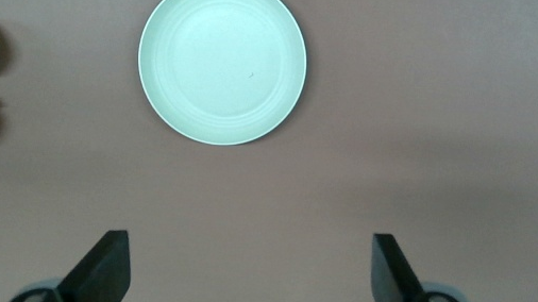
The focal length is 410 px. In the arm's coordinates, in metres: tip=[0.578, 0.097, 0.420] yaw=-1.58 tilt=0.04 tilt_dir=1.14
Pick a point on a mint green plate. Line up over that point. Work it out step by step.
Mint green plate: at (222, 54)
Going straight down, the gripper lands at: (281, 104)
Error right in the image ≈ -0.081 m
Error up in the image ≈ 0.069 m
Image right, in the arm's axes = (cos(yaw), sin(yaw)) = (cos(-1.58), sin(-1.58)) = (-0.009, -1.000)
Image up, in the arm's axes = (-sin(yaw), cos(yaw)) = (1.000, -0.009)
Move = error right × image right + error up × image up = -0.081 × (-0.009, -1.000) + 0.069 × (1.000, -0.009) = (0.070, 0.080) m
Target = tip + move = (0.578, 0.097) + (0.070, 0.080) = (0.648, 0.177) m
Length of the move = √(0.070² + 0.080²) = 0.106 m
Already lined up (within 0.02 m)? 0.106 ≥ 0.02, so no
